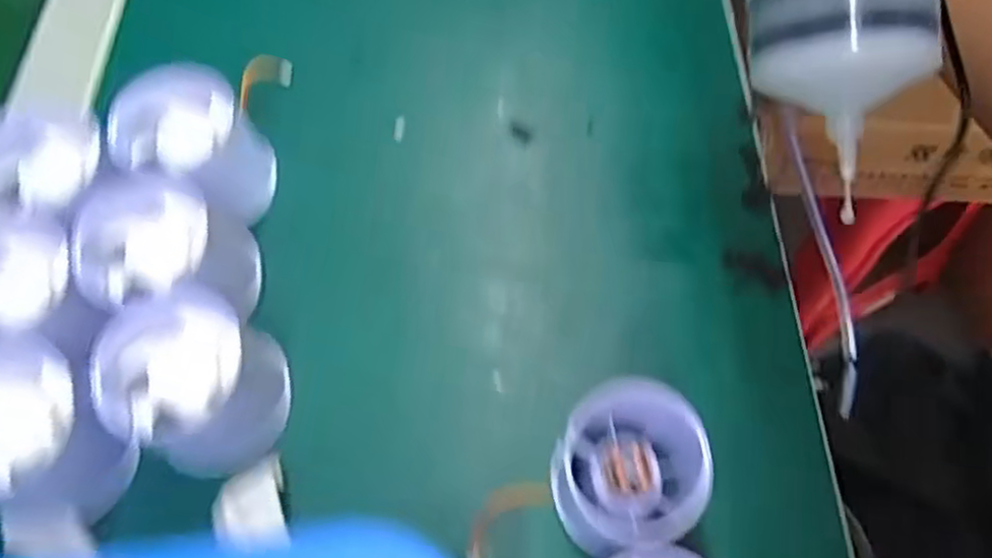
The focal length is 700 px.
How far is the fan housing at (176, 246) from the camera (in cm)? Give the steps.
Edge pixels: (69, 246), (258, 246)
Actual size ≈ 8.1 cm
Size in the image = 258 - 69 = 189 px
Distance = focal length * actual size / size in the image = 700 * 8.1 / 189 = 30.0 cm
